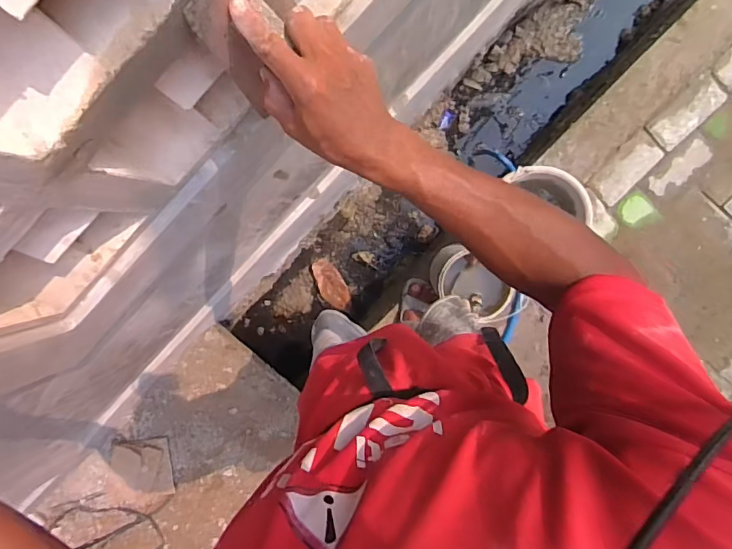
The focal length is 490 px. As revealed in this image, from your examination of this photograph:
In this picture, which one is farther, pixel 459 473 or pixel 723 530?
pixel 459 473

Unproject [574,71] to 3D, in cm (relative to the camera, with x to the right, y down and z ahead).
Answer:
(66.5, -64.8, 158.3)

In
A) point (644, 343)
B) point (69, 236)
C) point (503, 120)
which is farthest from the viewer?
point (503, 120)

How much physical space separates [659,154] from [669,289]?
36.3 centimetres

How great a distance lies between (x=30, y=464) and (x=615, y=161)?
1.500m

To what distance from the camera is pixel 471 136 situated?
1.613 metres

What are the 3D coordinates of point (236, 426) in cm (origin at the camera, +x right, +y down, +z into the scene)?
(-35.3, 41.3, 131.2)

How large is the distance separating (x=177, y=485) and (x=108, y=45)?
4.132ft

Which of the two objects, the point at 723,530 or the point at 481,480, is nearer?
the point at 723,530

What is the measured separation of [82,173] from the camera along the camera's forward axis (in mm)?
381

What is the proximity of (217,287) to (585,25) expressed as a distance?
137.4 cm

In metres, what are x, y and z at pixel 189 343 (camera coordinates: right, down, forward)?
(-0.450, 0.175, 1.229)

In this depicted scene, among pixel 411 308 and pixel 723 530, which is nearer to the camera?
pixel 723 530

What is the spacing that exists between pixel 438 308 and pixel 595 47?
3.977ft

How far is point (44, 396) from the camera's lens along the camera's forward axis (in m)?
0.721

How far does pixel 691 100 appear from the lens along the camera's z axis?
1245mm

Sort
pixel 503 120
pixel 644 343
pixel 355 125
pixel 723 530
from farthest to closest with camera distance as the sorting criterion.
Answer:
pixel 503 120, pixel 355 125, pixel 644 343, pixel 723 530

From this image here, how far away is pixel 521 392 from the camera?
0.512m

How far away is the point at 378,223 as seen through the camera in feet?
5.381

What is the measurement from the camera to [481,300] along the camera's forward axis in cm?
118.1

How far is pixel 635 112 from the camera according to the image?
126.7 centimetres

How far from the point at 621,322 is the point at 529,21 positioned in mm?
1485

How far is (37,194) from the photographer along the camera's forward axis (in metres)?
0.360
